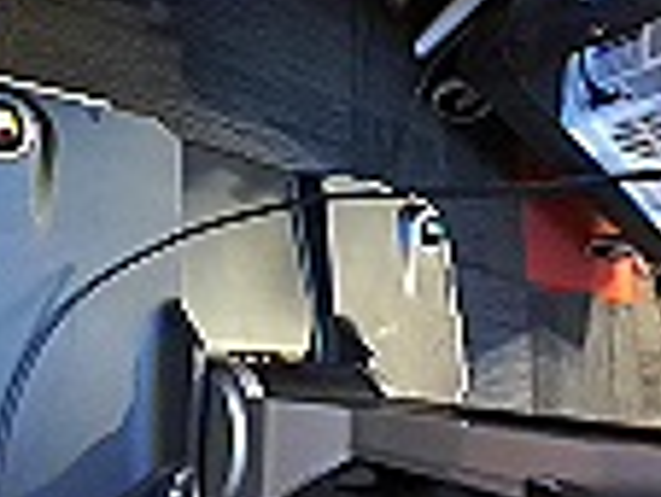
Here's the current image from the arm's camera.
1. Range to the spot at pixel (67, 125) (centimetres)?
44.6
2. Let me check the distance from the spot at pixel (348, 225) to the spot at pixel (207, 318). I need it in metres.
0.225
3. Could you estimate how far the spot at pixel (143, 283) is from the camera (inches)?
18.1
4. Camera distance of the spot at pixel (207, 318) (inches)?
20.4
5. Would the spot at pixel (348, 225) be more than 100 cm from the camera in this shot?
Nope
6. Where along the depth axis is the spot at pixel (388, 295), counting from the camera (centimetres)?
67.7
